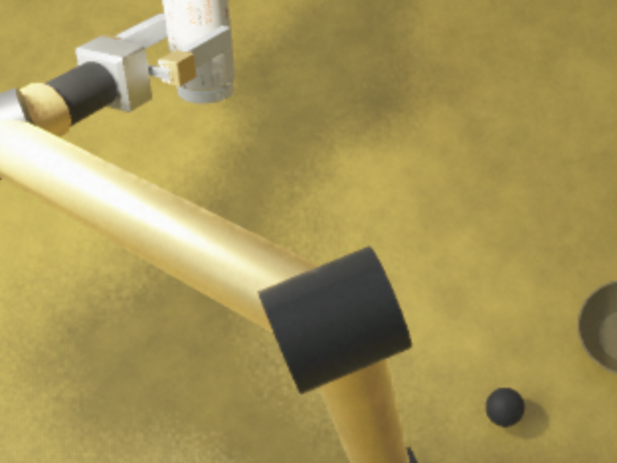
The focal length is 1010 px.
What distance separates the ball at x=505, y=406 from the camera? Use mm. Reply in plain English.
From the viewpoint of this photo, the ball at x=505, y=406 is 1154 millimetres away.
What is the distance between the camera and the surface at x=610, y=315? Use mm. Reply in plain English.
The camera is separated from the surface at x=610, y=315 by 1231 millimetres.
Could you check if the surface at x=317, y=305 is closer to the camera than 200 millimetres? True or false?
false
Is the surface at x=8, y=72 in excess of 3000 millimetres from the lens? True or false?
false
